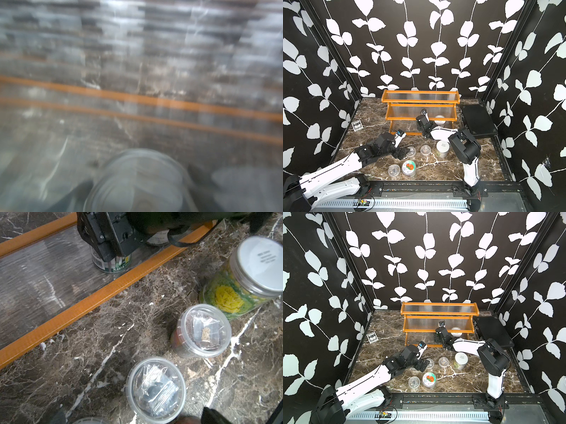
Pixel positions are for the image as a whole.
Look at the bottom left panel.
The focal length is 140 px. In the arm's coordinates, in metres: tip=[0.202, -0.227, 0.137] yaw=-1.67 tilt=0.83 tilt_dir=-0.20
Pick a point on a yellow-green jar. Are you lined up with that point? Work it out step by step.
Yellow-green jar: at (252, 275)
Spot straight below the gripper: (128, 405)
Error right in the image ≈ 0.153 m
Error up in the image ≈ 0.140 m
Image right, in the arm's axes = (cos(yaw), sin(yaw)) = (cos(-1.67), sin(-1.67)) = (-0.099, -0.995)
Image up, in the arm's axes = (-sin(yaw), cos(yaw)) = (0.995, -0.099)
Move = error right * image right + error up * image up = 0.153 * (-0.099, -0.995) + 0.140 * (0.995, -0.099) = (0.124, -0.166) m
New position = tip + move = (0.202, -0.227) + (0.124, -0.166) = (0.326, -0.393) m
Distance to move = sqrt(0.124^2 + (-0.166)^2) = 0.207 m
Lined up (within 0.02 m)? 0.207 >= 0.02, so no
